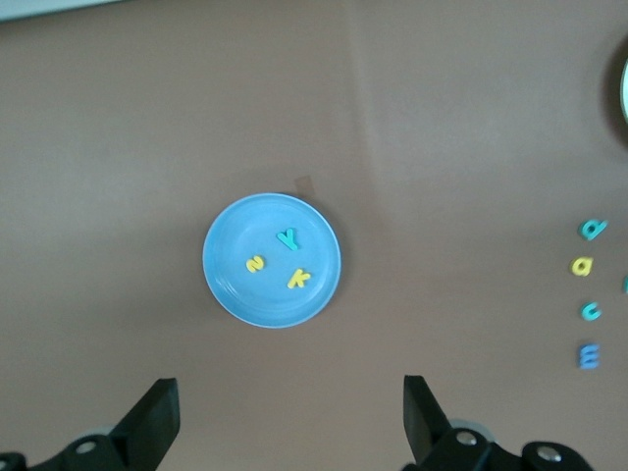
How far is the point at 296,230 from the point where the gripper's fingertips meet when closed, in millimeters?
398

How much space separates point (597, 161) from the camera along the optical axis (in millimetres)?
528

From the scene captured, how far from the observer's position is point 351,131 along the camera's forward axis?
0.533m

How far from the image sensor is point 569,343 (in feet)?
1.891

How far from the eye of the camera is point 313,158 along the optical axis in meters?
0.541

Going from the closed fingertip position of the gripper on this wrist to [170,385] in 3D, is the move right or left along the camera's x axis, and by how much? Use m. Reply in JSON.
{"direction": "left", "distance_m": 0.051}

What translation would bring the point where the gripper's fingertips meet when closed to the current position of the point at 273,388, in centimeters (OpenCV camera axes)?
(-6.0, 17.5, 44.4)

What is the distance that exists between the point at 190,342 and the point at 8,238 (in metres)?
0.321

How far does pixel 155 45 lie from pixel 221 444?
0.622 meters

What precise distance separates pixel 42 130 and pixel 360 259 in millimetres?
501

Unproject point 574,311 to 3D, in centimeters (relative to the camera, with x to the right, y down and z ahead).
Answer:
(38.7, 10.8, 56.7)

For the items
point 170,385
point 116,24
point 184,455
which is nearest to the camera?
point 170,385

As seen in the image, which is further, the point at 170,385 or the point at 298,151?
the point at 298,151

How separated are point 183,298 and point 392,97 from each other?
0.426 meters

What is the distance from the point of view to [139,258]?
57.7 cm

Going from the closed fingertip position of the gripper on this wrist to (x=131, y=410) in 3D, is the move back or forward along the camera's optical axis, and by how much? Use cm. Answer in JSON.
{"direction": "back", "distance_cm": 4.2}

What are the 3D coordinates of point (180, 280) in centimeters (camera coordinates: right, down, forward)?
(-21.0, 6.2, 58.1)

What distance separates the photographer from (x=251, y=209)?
547 millimetres

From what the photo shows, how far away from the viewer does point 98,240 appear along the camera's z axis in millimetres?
574

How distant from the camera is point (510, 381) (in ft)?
1.937

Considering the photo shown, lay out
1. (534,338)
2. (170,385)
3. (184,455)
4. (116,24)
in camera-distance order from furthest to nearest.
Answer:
(184,455)
(534,338)
(116,24)
(170,385)

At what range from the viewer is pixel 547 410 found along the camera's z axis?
597 millimetres

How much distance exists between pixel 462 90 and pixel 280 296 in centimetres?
39.0

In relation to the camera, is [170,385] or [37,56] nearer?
[170,385]

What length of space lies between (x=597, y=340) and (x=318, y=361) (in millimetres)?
426

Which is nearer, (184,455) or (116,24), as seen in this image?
(116,24)

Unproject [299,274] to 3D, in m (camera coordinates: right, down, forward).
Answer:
(-0.026, 0.051, 0.563)
